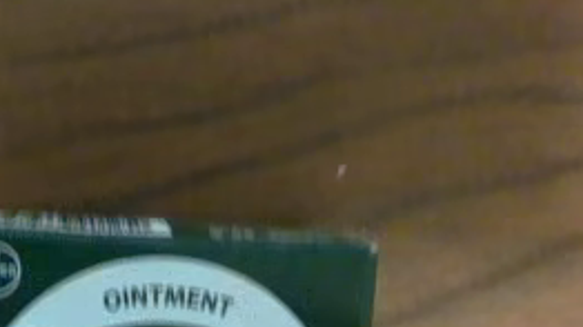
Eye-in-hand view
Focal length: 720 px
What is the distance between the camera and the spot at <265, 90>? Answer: The camera is 5.3 in from the spot at <265, 90>.
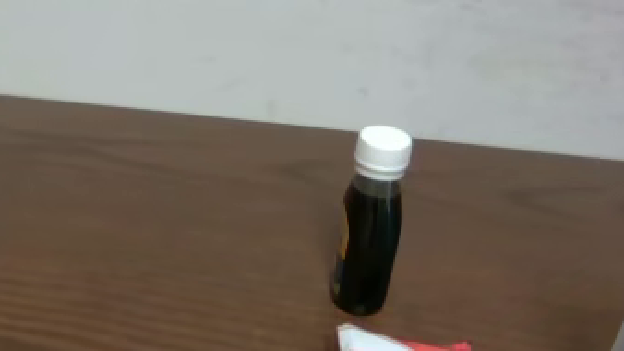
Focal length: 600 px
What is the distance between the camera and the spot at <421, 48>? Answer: The camera is 22.2 in from the spot at <421, 48>.
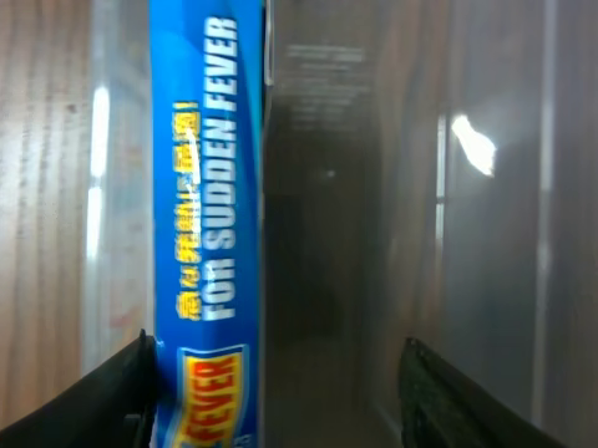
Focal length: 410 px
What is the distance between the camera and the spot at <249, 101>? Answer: The camera is 2.8 in from the spot at <249, 101>.
